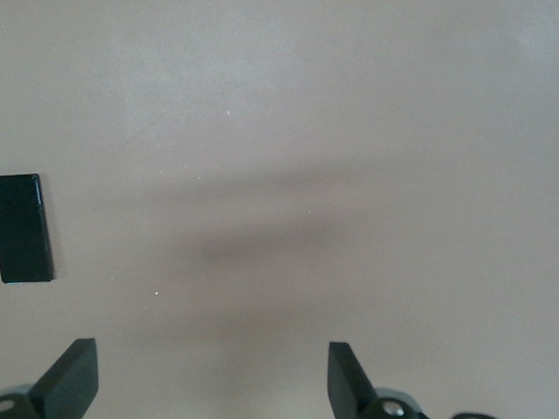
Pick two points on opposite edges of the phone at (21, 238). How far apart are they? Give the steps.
Real span ≈ 15.6 cm
Edge pixels: (11, 176), (28, 281)
Apparent span = √((28 - 11)² + (281 - 176)²) = 106 px
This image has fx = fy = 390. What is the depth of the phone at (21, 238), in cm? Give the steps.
Depth = focal length × real span / apparent span = 390 × 15.6 / 106 = 57.4 cm
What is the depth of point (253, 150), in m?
0.548
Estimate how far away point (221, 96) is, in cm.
53.2
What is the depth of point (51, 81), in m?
0.520
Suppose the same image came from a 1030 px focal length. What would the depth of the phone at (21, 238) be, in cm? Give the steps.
Depth = focal length × real span / apparent span = 1030 × 15.6 / 106 = 151.6 cm
